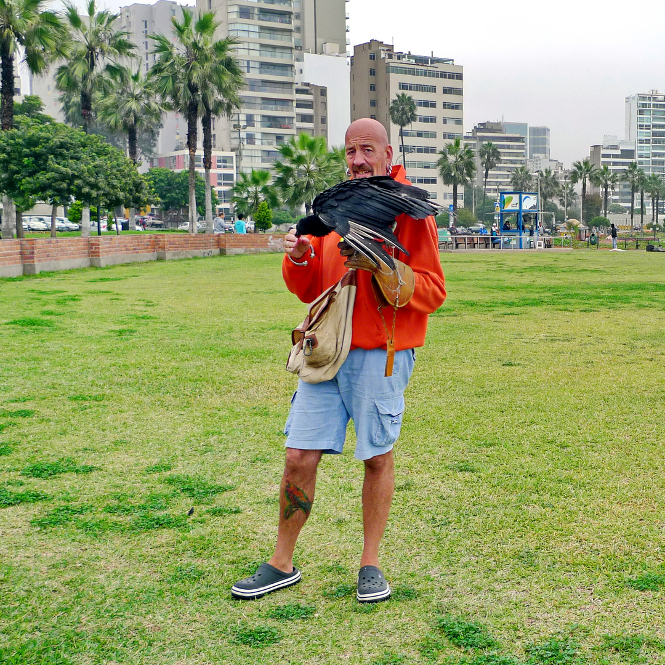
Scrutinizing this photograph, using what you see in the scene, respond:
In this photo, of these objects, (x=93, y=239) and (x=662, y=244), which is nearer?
(x=93, y=239)

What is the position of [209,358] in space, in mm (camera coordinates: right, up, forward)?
(-1330, -282, 8094)

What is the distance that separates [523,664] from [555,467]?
7.11 feet

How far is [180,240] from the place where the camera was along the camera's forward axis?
27.3 metres

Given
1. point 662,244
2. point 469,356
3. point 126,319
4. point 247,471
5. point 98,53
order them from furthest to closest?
point 662,244, point 98,53, point 126,319, point 469,356, point 247,471

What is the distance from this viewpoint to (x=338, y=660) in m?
2.51

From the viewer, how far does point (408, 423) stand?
18.3 feet

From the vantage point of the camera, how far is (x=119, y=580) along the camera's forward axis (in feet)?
10.2

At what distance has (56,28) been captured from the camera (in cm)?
2783

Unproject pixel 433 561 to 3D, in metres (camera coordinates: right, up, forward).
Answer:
(0.44, -1.00, 3.29)

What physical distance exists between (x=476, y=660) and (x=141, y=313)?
33.3ft

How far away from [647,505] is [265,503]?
1985mm

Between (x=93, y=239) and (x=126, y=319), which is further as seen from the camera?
(x=93, y=239)

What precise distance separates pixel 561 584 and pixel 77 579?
1992 millimetres

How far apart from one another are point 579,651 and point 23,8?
98.2 feet

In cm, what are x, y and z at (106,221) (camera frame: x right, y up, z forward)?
(-2008, 984, 6688)

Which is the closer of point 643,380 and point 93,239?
point 643,380

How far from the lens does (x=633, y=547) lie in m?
3.39

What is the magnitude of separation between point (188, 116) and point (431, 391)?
33.1 m

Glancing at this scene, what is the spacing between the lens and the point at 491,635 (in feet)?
8.77

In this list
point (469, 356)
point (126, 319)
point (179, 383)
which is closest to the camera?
point (179, 383)

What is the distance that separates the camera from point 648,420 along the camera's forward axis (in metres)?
5.57

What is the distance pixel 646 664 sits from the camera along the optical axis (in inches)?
97.2
